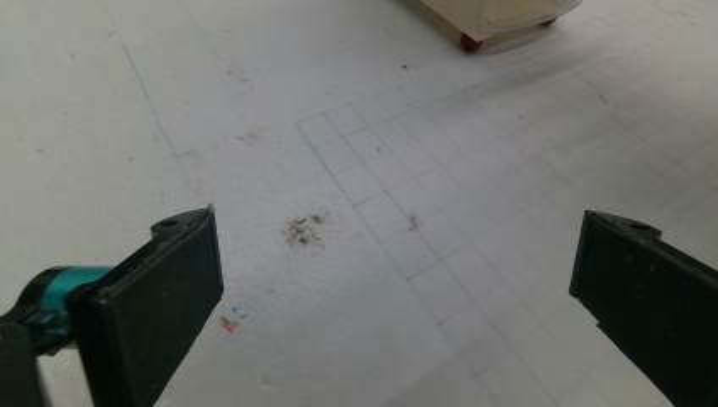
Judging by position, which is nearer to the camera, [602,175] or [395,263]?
[395,263]

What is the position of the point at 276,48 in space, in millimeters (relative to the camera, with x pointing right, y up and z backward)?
(-66, 125, -294)

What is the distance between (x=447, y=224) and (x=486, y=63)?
17.7 centimetres

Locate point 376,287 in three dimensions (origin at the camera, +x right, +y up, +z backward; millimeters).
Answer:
(8, -39, -171)

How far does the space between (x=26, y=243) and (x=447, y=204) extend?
0.210m

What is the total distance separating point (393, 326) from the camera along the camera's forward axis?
0.160m

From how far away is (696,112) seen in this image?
0.284m

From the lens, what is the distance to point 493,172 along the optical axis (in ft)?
0.736

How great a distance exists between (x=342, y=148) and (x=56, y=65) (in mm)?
218

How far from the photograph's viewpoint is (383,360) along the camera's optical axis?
0.496 ft

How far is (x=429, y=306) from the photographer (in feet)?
0.548

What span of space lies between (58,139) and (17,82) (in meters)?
0.073

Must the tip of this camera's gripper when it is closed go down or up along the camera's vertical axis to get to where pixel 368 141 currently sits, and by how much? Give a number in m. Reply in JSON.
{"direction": "up", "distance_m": 0.047}

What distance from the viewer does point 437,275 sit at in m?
0.177

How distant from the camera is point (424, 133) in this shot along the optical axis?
24.2 centimetres

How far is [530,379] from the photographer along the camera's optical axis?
15.1 centimetres

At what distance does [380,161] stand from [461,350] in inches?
4.49

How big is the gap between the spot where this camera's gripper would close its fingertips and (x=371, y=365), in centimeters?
6.9

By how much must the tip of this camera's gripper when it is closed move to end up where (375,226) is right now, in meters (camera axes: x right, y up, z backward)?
(-0.001, -0.004, -0.079)

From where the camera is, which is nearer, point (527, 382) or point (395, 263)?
point (527, 382)

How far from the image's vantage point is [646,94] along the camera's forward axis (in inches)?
11.62

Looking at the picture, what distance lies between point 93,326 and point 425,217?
16.3cm

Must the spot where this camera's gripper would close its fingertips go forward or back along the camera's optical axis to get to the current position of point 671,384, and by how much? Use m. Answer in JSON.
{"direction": "back", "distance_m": 0.044}

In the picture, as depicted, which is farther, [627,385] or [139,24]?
[139,24]

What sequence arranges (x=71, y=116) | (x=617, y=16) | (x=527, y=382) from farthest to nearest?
(x=617, y=16), (x=71, y=116), (x=527, y=382)

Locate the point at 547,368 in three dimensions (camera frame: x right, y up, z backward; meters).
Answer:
(0.079, -0.069, -0.154)

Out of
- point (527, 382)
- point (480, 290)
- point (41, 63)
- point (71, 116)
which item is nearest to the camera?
point (527, 382)
